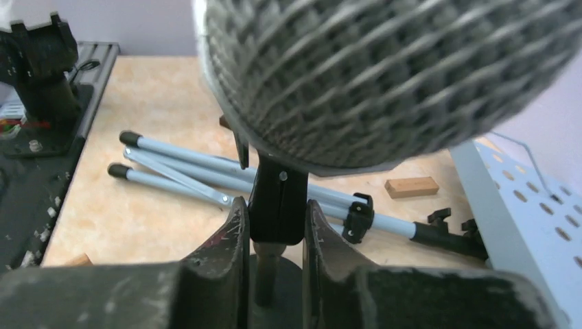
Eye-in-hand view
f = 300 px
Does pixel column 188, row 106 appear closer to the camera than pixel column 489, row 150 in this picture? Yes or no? No.
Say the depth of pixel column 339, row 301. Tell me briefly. The camera is separated from pixel column 339, row 301 by 6.4 cm.
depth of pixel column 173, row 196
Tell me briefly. Pixel column 173, row 196 is at a depth of 37.8 cm.
